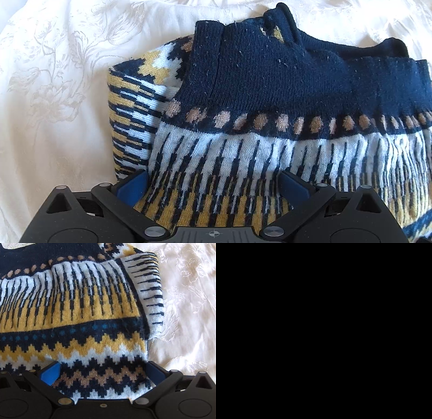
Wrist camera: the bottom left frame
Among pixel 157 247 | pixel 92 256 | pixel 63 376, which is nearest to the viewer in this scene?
pixel 63 376

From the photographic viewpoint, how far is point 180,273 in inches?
7.35

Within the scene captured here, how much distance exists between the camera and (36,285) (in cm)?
15.4

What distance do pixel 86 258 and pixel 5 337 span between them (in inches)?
5.96

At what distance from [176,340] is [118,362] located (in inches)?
3.30

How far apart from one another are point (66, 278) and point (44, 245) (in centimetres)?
10.1

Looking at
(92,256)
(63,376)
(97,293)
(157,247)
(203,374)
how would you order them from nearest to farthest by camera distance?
1. (203,374)
2. (63,376)
3. (97,293)
4. (92,256)
5. (157,247)

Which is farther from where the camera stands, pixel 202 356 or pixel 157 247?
pixel 157 247

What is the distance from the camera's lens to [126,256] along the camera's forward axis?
0.177m

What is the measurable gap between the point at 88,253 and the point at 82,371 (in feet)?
0.544

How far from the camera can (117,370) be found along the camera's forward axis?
0.133 meters

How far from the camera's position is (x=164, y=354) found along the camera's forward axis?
142mm

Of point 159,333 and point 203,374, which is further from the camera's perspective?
point 159,333

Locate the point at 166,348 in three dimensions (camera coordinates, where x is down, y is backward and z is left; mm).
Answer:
(21, -146, -72)

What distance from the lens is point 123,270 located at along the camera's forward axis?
0.167 m

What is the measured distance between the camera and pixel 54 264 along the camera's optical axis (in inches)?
5.97

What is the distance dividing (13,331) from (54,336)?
0.185 ft

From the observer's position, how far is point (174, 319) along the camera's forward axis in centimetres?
16.2

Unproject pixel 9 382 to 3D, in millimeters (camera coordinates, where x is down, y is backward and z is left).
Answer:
(33, -61, 63)

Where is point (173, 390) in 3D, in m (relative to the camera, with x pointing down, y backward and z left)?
(0.037, -0.069, -0.042)

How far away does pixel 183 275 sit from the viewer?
18.6 centimetres

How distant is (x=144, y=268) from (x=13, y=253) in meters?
0.245
